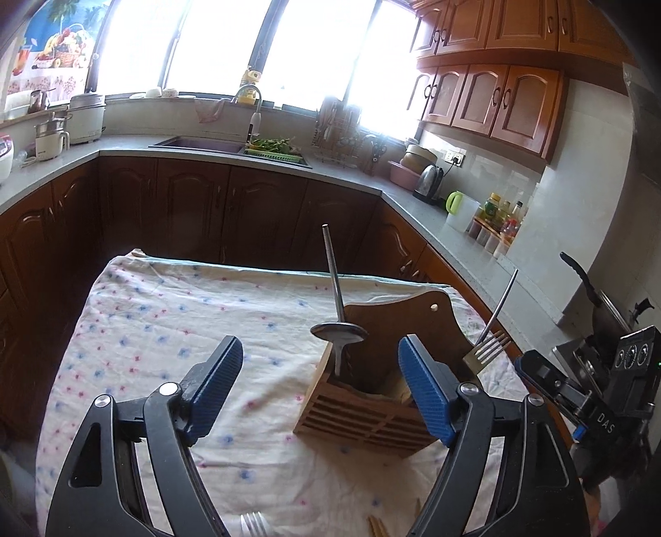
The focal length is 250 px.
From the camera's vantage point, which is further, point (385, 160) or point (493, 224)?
point (385, 160)

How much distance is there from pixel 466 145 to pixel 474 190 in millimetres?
331

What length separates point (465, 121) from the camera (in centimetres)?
92.6

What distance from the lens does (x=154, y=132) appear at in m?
1.214

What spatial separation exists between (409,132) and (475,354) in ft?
6.428

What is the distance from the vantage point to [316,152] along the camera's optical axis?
1398 millimetres

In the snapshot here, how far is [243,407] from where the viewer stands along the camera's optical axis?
0.243m

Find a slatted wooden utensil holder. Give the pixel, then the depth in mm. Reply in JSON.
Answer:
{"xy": [372, 409], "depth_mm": 182}

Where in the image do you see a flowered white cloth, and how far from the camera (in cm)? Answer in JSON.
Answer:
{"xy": [165, 322], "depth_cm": 29.8}

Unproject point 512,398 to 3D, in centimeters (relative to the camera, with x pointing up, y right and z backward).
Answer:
(-24.1, 36.9, -33.1)

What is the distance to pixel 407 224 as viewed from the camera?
0.957 meters

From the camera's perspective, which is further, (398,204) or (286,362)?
(398,204)

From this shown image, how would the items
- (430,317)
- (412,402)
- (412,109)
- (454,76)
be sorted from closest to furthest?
(412,402) → (430,317) → (454,76) → (412,109)

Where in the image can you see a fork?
[487, 349]

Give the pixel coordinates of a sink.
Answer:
[198, 144]

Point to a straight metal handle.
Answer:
(334, 276)

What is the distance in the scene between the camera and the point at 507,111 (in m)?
0.678

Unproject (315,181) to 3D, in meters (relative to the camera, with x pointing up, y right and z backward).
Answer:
(0.403, -0.012, -1.099)

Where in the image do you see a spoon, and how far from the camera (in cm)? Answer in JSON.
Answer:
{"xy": [339, 332], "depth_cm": 14.6}

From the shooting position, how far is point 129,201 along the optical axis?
95.5 centimetres

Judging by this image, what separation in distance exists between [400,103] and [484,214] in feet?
3.460

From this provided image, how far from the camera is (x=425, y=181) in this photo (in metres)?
1.278

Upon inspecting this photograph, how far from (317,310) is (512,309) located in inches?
20.88
